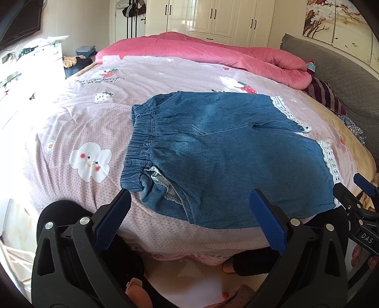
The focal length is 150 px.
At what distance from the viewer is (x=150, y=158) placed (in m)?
0.198

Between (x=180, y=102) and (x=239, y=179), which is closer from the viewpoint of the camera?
(x=239, y=179)

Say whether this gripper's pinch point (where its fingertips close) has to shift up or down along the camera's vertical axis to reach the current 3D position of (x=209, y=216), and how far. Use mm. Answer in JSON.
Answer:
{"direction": "down", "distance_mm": 48}

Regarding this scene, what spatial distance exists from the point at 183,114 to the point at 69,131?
10.36 inches

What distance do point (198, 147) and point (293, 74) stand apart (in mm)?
1149

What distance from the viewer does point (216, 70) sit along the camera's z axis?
606 millimetres

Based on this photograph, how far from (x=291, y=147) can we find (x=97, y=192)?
388 mm

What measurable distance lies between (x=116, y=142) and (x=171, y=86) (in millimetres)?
278

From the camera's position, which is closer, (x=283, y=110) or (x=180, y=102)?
(x=180, y=102)

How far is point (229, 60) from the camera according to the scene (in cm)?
68.9

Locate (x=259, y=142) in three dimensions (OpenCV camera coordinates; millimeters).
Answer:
(139, -18, 267)

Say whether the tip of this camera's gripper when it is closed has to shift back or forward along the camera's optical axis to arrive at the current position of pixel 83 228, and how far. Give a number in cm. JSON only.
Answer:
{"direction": "back", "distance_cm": 7.5}

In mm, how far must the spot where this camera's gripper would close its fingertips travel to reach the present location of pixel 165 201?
61

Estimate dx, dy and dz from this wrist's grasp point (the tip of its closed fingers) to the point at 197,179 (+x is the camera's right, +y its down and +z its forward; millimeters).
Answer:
(12, 4, 64)

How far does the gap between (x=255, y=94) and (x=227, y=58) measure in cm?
40.2

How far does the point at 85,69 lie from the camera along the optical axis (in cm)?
59.0

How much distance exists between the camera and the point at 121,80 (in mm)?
450

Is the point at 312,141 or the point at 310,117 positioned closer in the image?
the point at 312,141

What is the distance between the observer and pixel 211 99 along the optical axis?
0.373 metres

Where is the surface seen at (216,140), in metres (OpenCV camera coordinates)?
(0.049, -0.020, 0.262)

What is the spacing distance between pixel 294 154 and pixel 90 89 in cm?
63.7

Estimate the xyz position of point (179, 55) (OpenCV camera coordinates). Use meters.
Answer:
(-0.059, -0.532, 0.687)

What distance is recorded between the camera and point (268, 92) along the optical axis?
0.514m

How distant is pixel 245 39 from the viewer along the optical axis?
6.671 ft

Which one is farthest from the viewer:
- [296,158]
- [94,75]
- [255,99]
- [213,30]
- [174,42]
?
[213,30]

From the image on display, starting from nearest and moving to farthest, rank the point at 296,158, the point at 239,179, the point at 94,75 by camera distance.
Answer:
the point at 239,179 < the point at 296,158 < the point at 94,75

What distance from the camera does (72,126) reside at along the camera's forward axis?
0.832ft
